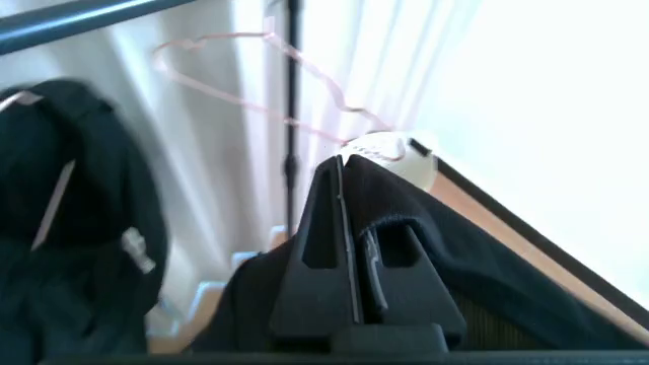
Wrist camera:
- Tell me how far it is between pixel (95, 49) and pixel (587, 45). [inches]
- 50.5 inches.
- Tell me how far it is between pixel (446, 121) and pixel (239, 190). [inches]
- 41.5 inches.
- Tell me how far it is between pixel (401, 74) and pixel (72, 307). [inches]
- 46.4 inches.
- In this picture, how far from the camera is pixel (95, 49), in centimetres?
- 44.7 centimetres.
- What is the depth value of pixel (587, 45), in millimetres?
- 1018 millimetres.
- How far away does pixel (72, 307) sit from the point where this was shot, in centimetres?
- 34.5 centimetres.
